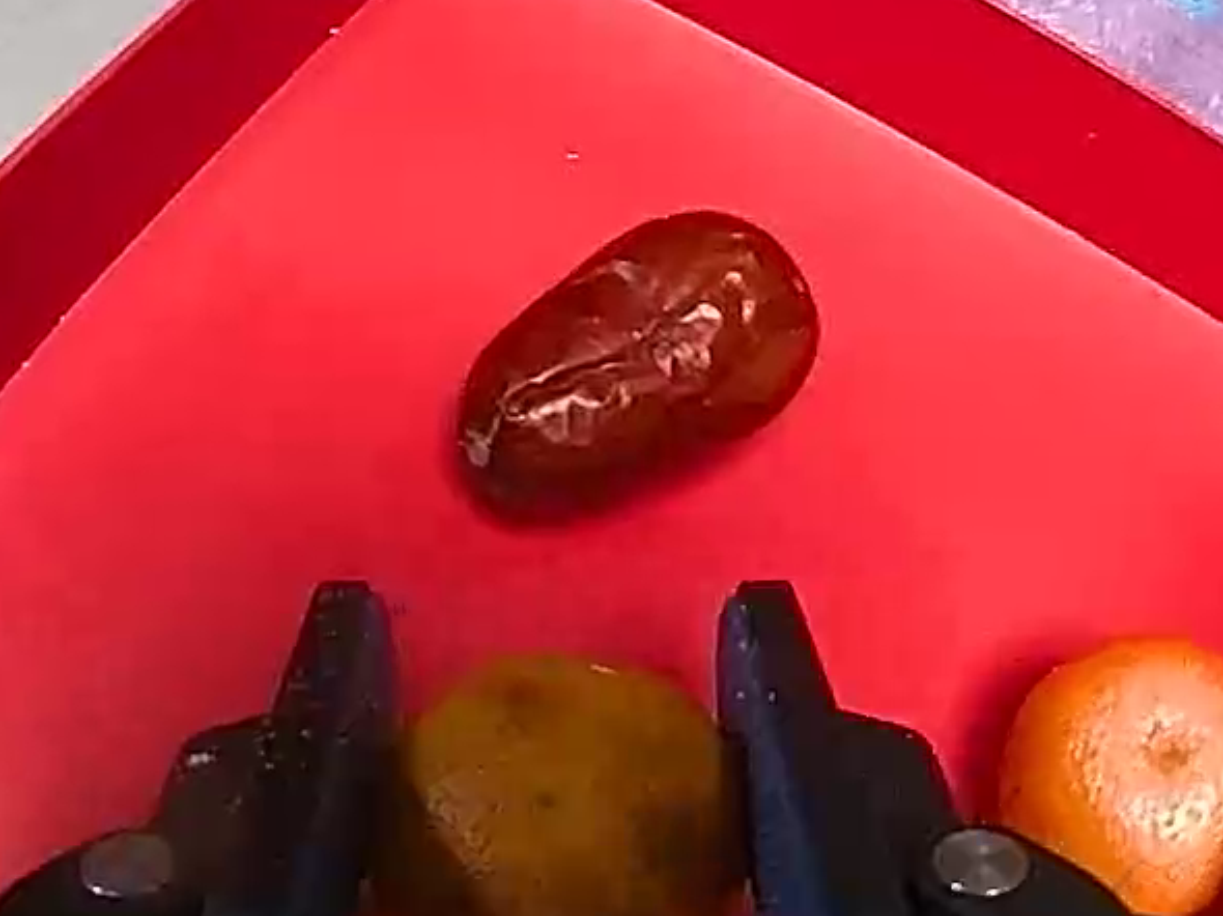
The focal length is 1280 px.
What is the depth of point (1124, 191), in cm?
20.6
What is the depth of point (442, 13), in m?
0.210
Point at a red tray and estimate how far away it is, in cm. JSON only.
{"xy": [979, 52], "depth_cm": 20.3}
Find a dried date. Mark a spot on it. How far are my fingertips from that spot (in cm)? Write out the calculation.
Where the fingertips would meet: pixel (555, 618), depth ≈ 13.1 cm
Dried date: pixel (641, 363), depth ≈ 14.5 cm
Ahead = object depth - fingertip depth = 14.5 - 13.1 = 1.4 cm
Right of the fingertips ≈ 1.0 cm
Down from the fingertips ≈ -2.6 cm
Total distance = √(ahead² + right² + down²) = √(1.4² + 1.0² + (-2.6)²) = 3.1 cm
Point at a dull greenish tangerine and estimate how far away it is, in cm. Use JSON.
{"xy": [564, 829], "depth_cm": 9.8}
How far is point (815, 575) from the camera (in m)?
0.164
